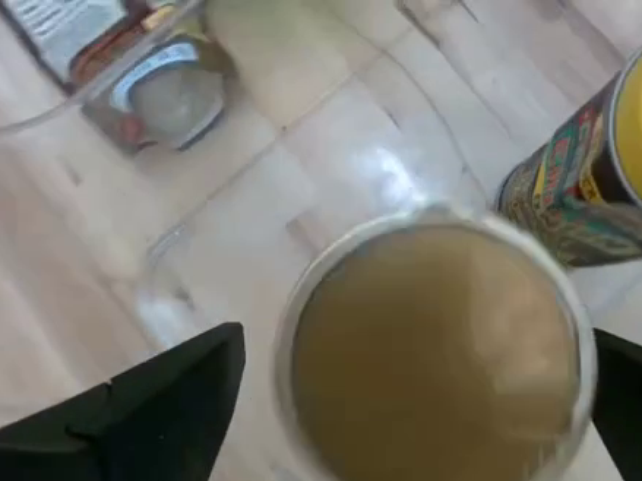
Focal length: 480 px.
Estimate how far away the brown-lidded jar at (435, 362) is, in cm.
8.6
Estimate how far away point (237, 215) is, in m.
0.20
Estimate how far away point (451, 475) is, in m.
0.08
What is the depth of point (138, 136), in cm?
18.7
